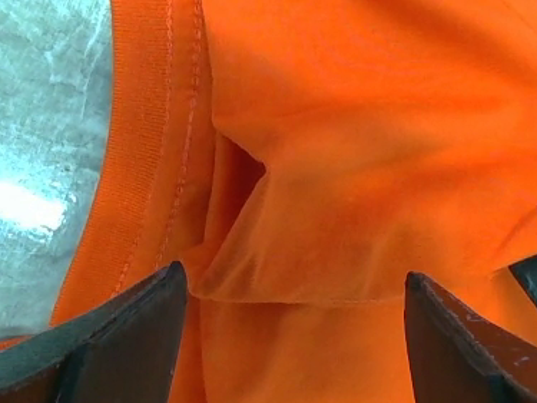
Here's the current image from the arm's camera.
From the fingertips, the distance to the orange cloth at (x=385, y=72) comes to 79 millimetres.
